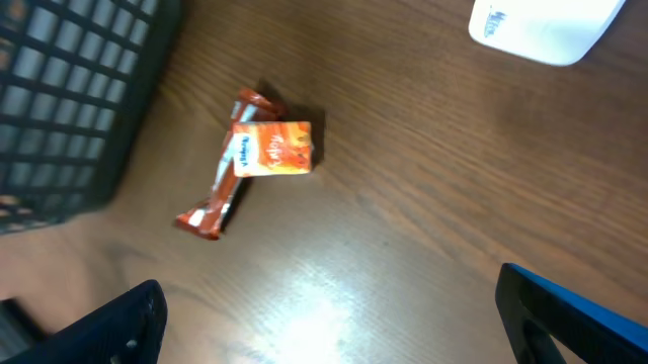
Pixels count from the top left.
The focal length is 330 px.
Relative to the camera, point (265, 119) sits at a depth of 0.35 meters.
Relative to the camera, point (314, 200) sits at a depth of 0.34 meters.
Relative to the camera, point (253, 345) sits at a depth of 0.35 meters.
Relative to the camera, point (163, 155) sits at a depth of 0.41 meters.
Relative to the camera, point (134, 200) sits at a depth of 0.43 meters.
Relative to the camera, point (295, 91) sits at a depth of 0.36 meters.
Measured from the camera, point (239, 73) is 0.38 meters away.
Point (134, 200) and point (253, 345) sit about 0.24 meters from each other.
